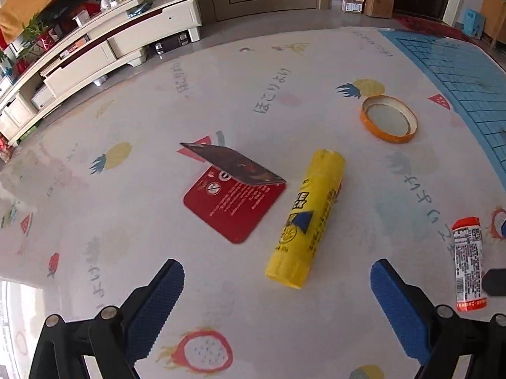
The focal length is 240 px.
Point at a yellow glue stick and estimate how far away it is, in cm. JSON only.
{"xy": [290, 263], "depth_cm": 13.2}
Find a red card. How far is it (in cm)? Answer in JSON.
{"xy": [233, 208], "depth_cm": 17.4}
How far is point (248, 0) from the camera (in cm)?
118.8
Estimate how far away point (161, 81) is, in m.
0.256
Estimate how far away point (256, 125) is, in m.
0.209
